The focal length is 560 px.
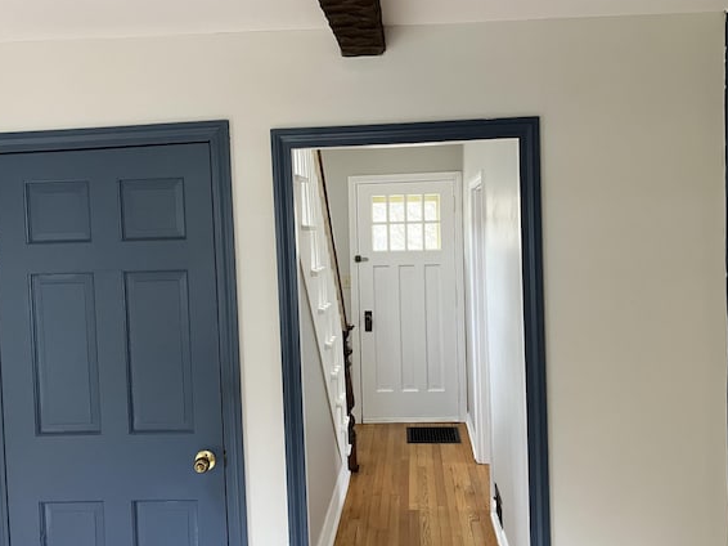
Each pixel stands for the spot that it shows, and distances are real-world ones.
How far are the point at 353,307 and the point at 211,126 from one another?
290 cm

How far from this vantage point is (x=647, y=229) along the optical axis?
1768 mm

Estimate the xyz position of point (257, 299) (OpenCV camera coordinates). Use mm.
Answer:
(-352, 87, 1869)

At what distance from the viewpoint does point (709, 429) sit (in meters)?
1.79

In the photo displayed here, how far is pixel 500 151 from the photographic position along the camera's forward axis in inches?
99.6

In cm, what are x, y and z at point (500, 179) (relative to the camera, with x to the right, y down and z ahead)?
(63, -43, 253)

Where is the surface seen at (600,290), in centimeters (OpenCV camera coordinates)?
(76, 6, 179)

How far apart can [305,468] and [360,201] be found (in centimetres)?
290

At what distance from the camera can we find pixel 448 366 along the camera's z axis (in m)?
4.58

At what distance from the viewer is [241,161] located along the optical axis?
72.6 inches

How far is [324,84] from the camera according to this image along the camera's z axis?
5.92ft

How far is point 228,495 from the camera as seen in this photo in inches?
74.7

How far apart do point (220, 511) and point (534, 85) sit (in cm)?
174

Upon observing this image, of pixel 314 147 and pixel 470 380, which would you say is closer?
pixel 314 147

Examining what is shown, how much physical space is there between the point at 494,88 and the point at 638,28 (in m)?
0.49

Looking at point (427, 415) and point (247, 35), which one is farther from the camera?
point (427, 415)

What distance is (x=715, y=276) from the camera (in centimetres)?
176

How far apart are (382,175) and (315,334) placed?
2.12m

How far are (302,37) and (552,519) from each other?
177 centimetres

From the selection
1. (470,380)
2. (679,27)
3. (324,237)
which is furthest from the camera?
(470,380)

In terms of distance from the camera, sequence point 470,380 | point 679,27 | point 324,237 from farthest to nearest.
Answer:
point 470,380, point 324,237, point 679,27

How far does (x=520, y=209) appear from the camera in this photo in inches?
72.1

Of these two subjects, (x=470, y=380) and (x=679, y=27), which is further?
(x=470, y=380)
